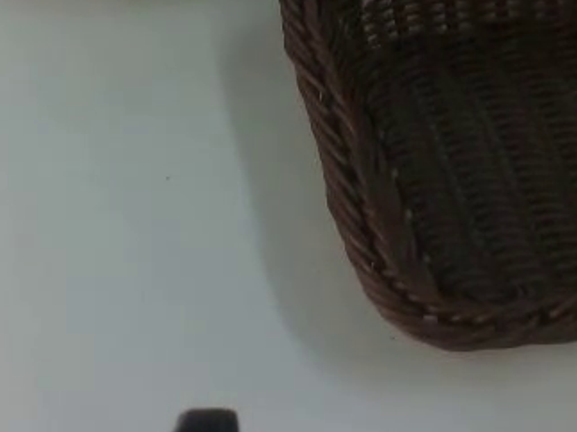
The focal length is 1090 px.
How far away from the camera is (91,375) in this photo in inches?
16.46

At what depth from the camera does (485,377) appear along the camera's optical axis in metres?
0.428

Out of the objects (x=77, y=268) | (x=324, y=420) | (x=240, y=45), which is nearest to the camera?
(x=324, y=420)

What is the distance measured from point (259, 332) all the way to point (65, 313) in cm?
7.7

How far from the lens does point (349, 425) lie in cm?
41.4

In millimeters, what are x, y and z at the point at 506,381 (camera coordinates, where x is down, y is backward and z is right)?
(64, -428, 84)

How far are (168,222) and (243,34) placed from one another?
108 mm

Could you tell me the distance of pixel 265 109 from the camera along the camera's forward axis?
0.490 meters

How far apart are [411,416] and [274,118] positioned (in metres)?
0.148

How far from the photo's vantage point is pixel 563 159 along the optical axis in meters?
0.468

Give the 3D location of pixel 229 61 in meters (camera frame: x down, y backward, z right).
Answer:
(-0.071, -0.503, -0.027)

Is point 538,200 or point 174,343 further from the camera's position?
point 538,200

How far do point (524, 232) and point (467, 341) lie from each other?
0.089m

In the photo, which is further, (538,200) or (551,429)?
(538,200)

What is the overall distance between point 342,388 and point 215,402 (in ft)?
0.160

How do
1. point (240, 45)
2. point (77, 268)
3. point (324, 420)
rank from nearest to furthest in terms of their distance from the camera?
point (324, 420) < point (77, 268) < point (240, 45)

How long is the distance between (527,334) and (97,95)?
0.729ft

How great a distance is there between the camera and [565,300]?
14.91 inches

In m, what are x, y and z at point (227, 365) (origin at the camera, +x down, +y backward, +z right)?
(0.058, -0.424, -0.023)

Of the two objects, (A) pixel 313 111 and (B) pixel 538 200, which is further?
(B) pixel 538 200

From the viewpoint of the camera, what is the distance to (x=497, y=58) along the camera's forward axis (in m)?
0.496

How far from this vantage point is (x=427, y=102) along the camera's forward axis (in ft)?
1.573

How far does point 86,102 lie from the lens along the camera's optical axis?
48.6 centimetres
